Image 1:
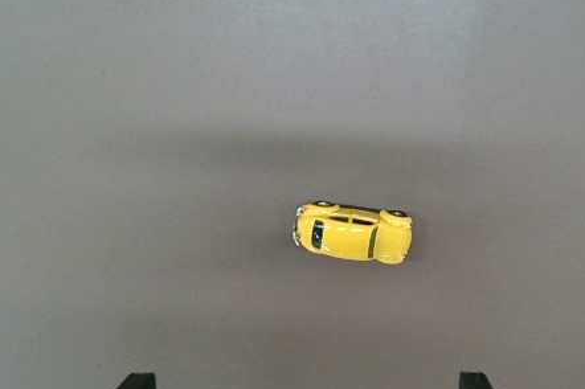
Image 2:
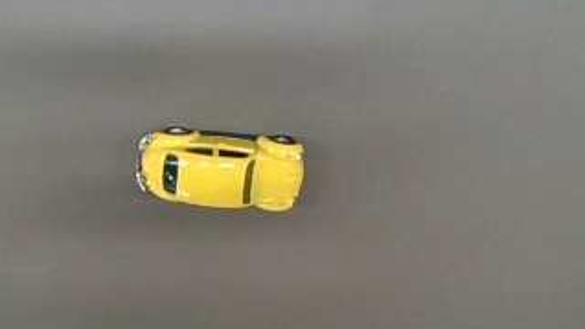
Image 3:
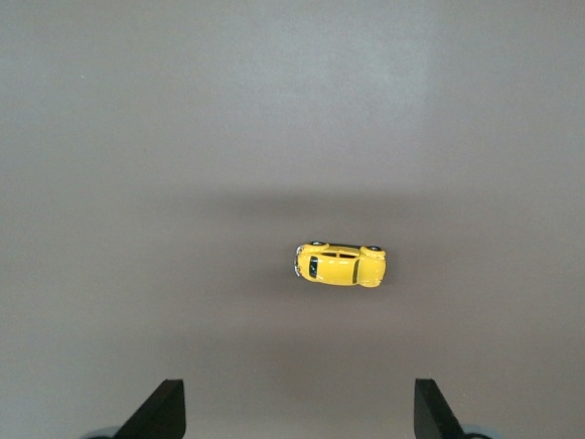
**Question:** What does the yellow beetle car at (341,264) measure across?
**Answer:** 4.8 centimeters.

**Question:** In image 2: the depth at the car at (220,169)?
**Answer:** 44.5 centimeters.

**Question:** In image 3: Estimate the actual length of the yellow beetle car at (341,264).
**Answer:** 10.9 centimeters.

